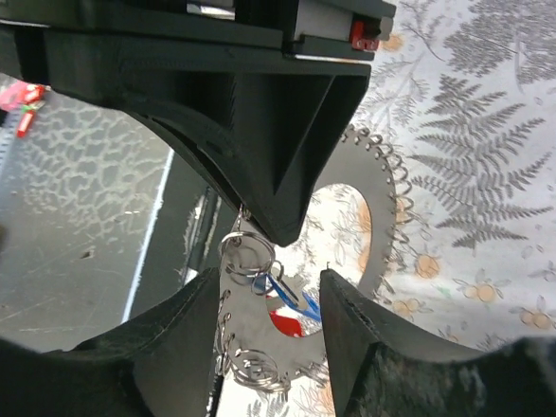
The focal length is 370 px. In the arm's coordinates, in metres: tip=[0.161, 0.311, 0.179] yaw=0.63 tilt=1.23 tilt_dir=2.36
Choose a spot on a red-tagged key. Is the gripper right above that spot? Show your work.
Red-tagged key: pixel (289, 326)
Spot straight below the gripper: (287, 286)
Offset right in the picture: about -0.007 m
Offset up in the picture: about -0.016 m
Picture right, in the arm's axes = (cos(yaw), sin(yaw)) = (cos(0.63), sin(0.63)) = (0.808, 0.589)
Picture up, in the arm's axes = (-sin(yaw), cos(yaw)) = (-0.589, 0.808)
Move = offset right * picture right + offset up * picture up = -0.007 * (0.808, 0.589) + (-0.016) * (-0.589, 0.808) = (0.004, -0.017) m
Target = tip + move = (0.161, 0.311) + (0.004, -0.017) = (0.165, 0.294) m
Distance to move = sqrt(0.004^2 + (-0.017)^2) = 0.017 m
Lined up (within 0.02 m)? 0.017 < 0.02, so yes
